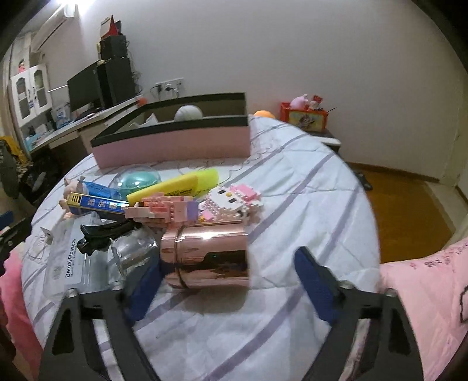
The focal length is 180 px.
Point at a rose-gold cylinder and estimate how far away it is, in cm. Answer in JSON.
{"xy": [208, 254], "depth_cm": 9.8}
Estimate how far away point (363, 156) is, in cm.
138.1
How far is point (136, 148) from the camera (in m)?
0.247
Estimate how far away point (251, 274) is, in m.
0.121
